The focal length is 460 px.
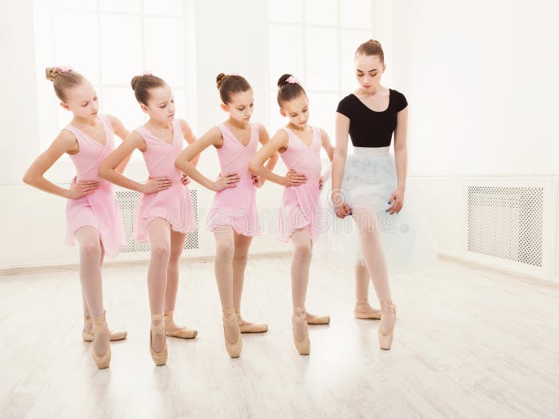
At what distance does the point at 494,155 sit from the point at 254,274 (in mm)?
1954

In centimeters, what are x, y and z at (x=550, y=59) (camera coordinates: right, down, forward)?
(169, -93, 285)

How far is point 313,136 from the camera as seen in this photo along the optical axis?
198cm

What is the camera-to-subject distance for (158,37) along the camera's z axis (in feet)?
13.3

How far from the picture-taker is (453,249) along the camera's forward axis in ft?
12.4

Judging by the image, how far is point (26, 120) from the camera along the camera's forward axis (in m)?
3.61

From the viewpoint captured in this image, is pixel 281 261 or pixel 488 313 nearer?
pixel 488 313

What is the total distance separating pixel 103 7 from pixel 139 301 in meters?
2.62

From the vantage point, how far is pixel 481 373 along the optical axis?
5.24ft

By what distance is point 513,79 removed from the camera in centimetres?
314

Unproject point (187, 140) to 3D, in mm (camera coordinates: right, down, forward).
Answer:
(-411, -309, 2076)

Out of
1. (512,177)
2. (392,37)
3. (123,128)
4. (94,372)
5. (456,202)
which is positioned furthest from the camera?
(392,37)

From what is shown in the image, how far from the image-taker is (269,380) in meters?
1.59

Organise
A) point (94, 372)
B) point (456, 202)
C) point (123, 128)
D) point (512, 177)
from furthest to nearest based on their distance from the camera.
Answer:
1. point (456, 202)
2. point (512, 177)
3. point (123, 128)
4. point (94, 372)

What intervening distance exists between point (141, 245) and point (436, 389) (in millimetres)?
2936

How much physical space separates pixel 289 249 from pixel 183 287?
1358 millimetres

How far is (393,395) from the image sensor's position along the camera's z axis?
4.76ft

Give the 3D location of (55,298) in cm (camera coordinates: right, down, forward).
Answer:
(-136, 54, 285)

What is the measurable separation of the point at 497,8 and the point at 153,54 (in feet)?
9.09

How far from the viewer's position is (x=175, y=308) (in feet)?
8.40

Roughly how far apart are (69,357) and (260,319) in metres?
0.87

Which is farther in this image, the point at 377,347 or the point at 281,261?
the point at 281,261

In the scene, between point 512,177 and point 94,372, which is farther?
point 512,177
